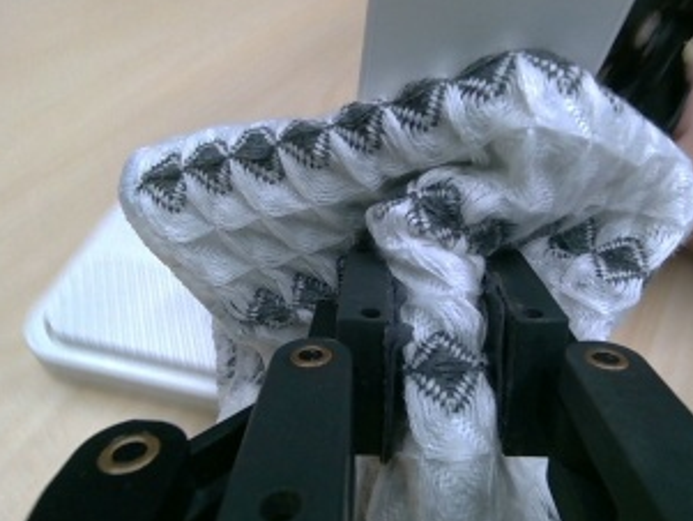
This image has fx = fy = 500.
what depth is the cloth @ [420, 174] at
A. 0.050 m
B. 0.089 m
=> B
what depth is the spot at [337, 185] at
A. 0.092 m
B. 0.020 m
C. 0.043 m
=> A
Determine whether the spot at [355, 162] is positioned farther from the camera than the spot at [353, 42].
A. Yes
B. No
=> B
